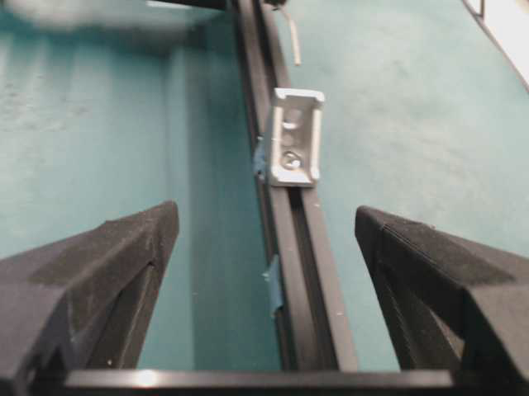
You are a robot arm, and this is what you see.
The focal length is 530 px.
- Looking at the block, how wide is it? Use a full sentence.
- From the image, the width of the block is estimated at 2.0cm.
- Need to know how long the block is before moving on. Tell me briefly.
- Measured end to end, the block is approximately 3.8cm.
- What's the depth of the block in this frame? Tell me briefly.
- The image puts the block at a depth of 21.8cm.
